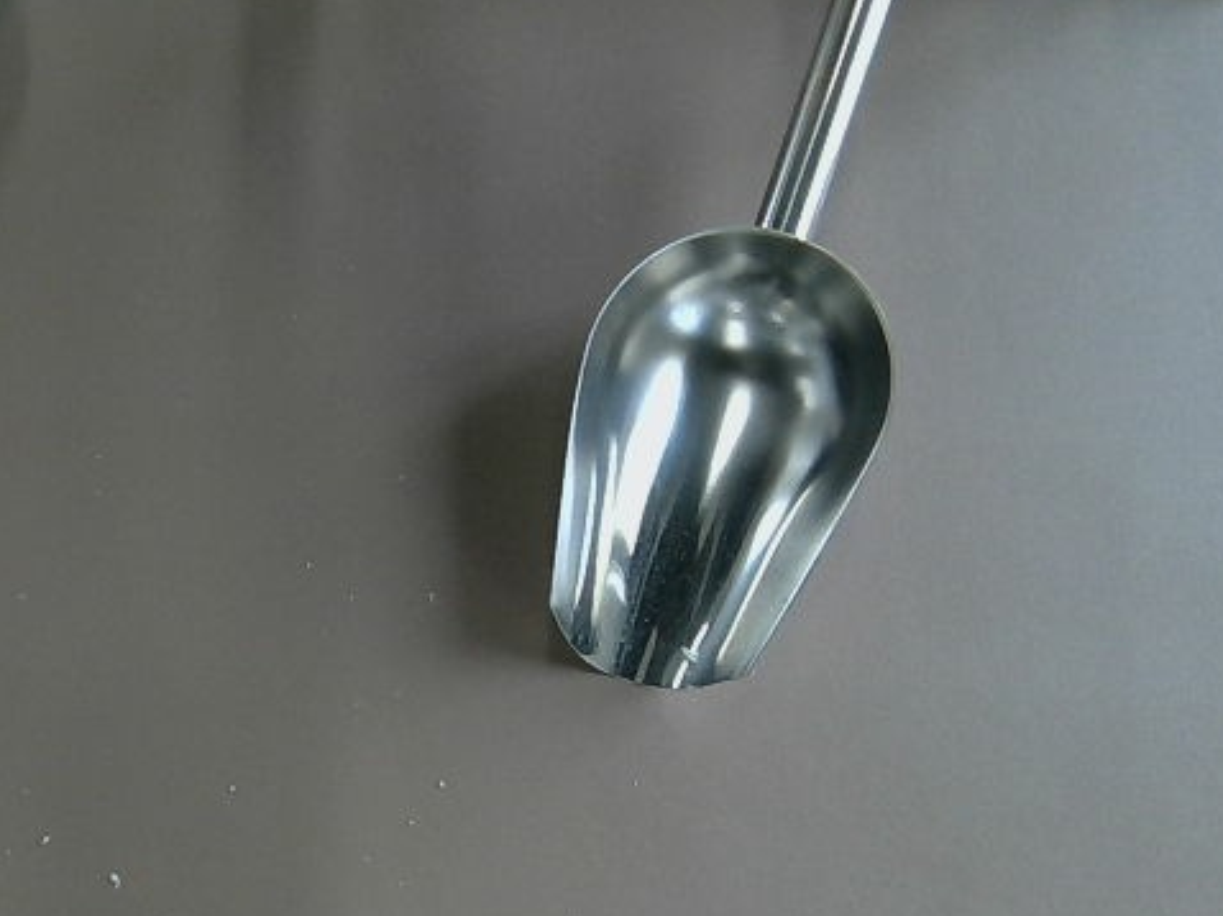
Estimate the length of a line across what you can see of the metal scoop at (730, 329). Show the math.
True size ≈ 8.8 cm
Edges: (602, 309), (888, 354)
Size in the image = sqrt((888 - 602)^2 + (354 - 309)^2) = 290 px
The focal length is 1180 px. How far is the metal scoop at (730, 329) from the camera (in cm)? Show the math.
Distance from the camera = focal length * true size / size in the image = 1180 * 8.8 / 290 = 35.8 cm
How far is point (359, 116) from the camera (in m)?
0.422
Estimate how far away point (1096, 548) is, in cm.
39.9
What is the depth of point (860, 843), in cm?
39.0
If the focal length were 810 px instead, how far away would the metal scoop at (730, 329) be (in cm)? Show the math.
Distance from the camera = focal length * true size / size in the image = 810 * 8.8 / 290 = 24.6 cm
